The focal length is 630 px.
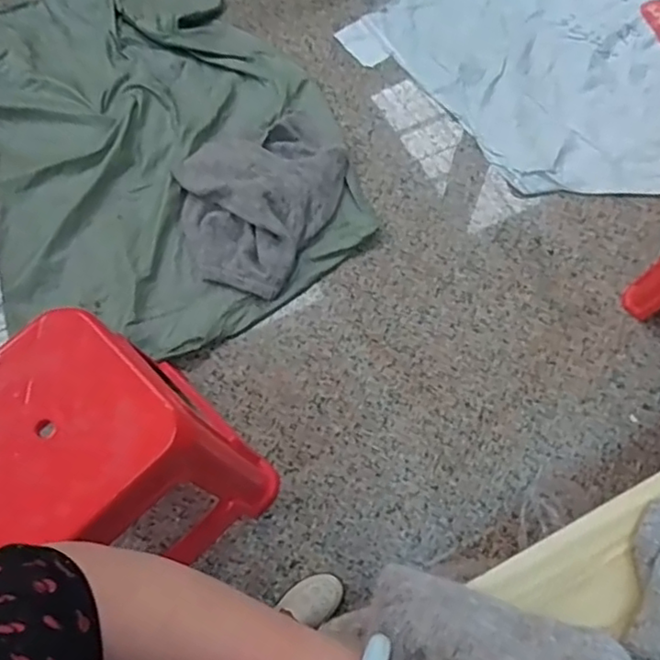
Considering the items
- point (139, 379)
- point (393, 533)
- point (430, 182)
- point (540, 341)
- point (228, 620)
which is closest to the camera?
point (228, 620)

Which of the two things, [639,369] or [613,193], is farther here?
[613,193]

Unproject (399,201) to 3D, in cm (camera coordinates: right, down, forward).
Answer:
(17.6, -32.4, 158.9)

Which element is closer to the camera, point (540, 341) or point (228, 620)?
point (228, 620)

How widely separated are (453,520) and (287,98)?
3.734 feet

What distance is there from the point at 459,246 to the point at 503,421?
1.452ft

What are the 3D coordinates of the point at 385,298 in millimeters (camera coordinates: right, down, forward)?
(132, -73, 1483)

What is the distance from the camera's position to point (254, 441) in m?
1.356

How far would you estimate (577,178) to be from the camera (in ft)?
5.257

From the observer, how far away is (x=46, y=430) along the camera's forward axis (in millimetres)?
886

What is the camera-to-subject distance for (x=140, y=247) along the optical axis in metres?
1.534

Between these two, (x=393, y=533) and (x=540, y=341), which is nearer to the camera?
(x=393, y=533)

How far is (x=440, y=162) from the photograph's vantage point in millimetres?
1627

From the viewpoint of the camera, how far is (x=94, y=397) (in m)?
0.895

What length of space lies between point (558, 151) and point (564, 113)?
123 millimetres

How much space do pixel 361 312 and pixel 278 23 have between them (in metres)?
0.912

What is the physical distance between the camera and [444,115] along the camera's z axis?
1676mm

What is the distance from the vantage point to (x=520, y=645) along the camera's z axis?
413mm

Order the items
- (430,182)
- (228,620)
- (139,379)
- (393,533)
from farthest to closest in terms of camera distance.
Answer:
(430,182)
(393,533)
(139,379)
(228,620)

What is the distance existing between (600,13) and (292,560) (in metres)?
1.679

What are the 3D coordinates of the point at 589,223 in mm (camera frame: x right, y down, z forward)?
(641, -263, 1544)

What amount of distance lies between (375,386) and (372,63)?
0.927 meters

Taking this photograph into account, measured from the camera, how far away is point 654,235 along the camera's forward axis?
152.0 cm
